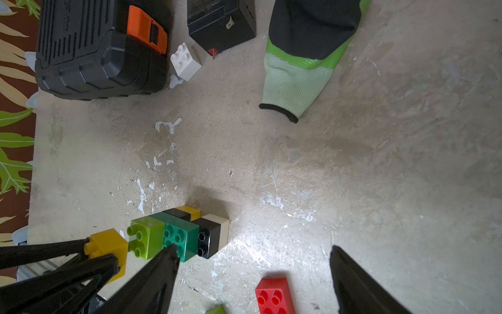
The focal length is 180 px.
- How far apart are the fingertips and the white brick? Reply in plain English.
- 245 mm from the fingertips.
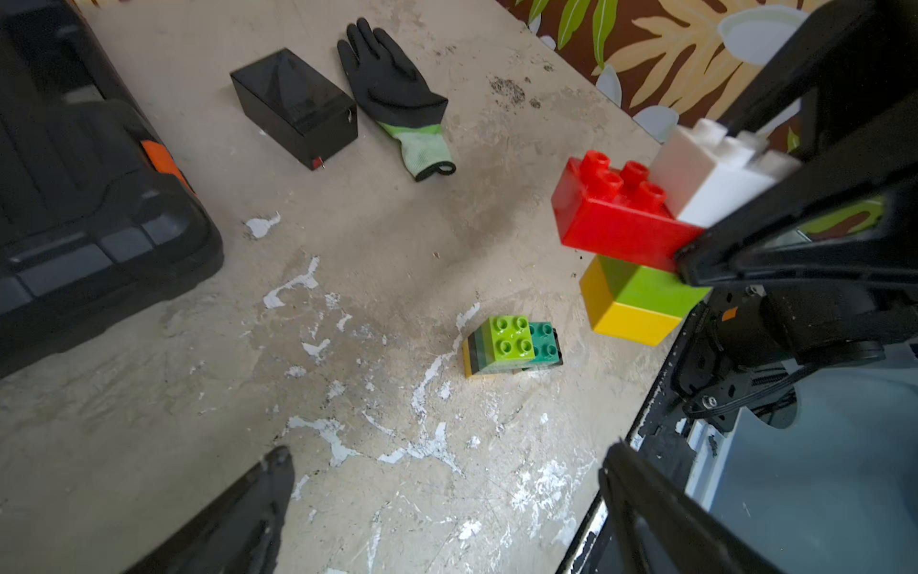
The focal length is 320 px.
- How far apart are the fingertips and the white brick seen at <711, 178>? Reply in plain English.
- 111 mm from the fingertips.
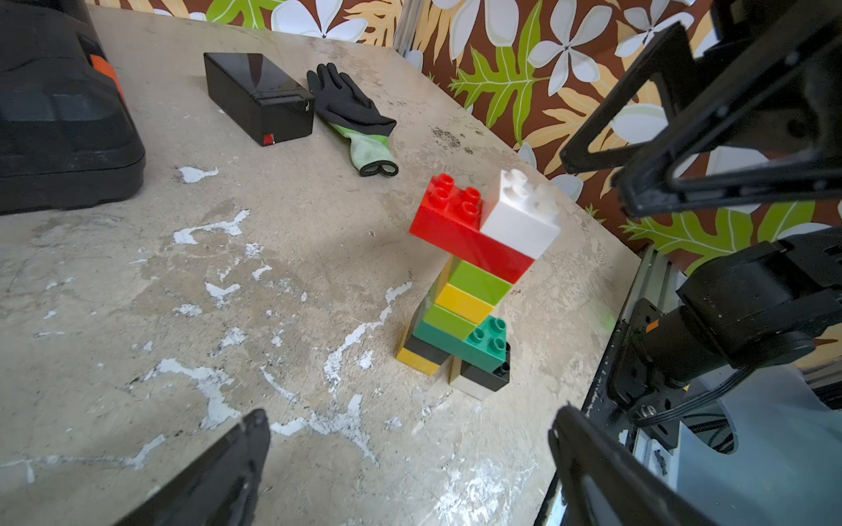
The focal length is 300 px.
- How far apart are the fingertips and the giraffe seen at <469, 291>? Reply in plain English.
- 88 mm from the fingertips.
